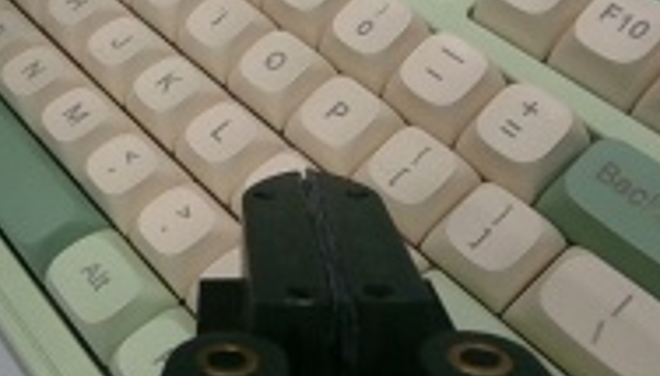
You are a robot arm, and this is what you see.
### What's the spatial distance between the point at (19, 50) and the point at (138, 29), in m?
Around 0.030 meters.

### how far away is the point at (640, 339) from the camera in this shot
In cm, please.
Around 12.1 centimeters.

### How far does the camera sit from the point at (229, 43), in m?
Around 0.164 meters.

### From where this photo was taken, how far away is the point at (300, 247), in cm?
Around 8.8 centimeters.

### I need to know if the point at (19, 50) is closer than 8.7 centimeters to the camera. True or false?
False.

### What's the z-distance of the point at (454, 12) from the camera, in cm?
Around 16.4 centimeters.

